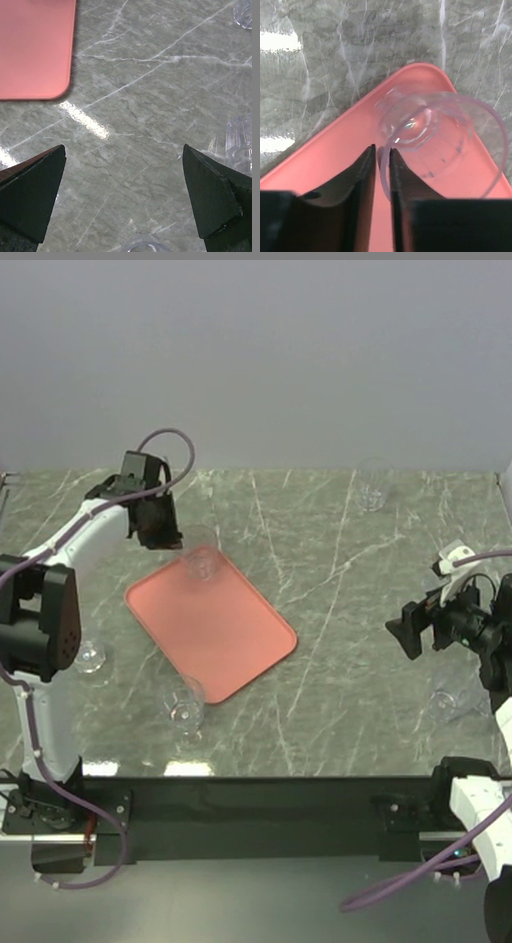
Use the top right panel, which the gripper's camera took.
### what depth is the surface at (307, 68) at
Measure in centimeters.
around 19.3 centimeters

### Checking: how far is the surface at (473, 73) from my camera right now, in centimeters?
around 23.2 centimeters

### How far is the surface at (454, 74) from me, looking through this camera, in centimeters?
around 22.7 centimeters

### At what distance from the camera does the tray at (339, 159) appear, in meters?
around 0.221 meters

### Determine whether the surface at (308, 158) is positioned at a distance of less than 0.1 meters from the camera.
no

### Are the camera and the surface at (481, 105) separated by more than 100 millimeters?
yes

